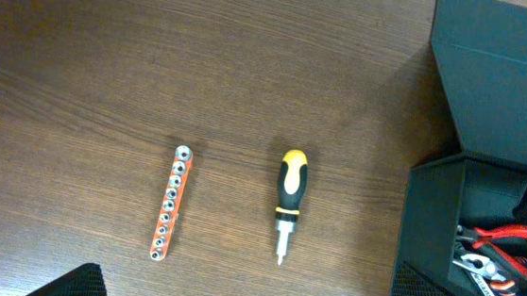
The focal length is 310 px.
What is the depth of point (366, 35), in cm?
37.4
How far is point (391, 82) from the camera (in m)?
0.366
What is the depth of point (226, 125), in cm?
34.6
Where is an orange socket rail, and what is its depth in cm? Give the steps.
Location: (184, 156)
Edges: (156, 259), (186, 146)
Apparent size = √((186 − 156)² + (259 − 146)²) = 117 px
Actual size ≈ 11.8 cm
Depth = focal length × actual size / apparent size = 310 × 11.8 / 117 = 31.3 cm
